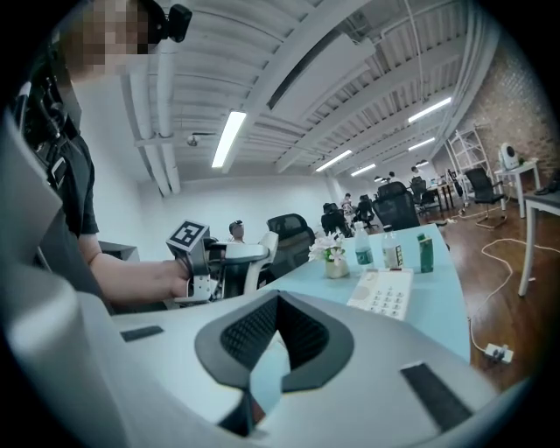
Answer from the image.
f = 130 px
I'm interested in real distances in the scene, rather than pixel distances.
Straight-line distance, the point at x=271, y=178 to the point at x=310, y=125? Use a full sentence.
A string stretched from the point at x=271, y=178 to the point at x=310, y=125 would measure 63.5 in.

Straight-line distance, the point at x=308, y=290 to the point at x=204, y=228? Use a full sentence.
A string stretched from the point at x=308, y=290 to the point at x=204, y=228 would measure 19.1 in.

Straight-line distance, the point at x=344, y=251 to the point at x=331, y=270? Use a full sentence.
A string stretched from the point at x=344, y=251 to the point at x=331, y=270 would measure 4.2 in.

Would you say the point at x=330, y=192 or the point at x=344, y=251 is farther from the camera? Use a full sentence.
Between the point at x=330, y=192 and the point at x=344, y=251, the one lying at greater depth is the point at x=330, y=192.

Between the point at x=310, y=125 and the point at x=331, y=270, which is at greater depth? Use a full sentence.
Between the point at x=310, y=125 and the point at x=331, y=270, the object deeper in the scene is the point at x=310, y=125.

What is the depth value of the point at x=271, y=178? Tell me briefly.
The scene depth at the point at x=271, y=178 is 134.9 in.

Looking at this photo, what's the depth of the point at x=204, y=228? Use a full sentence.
From where the picture was taken, the point at x=204, y=228 is about 8.7 in away.

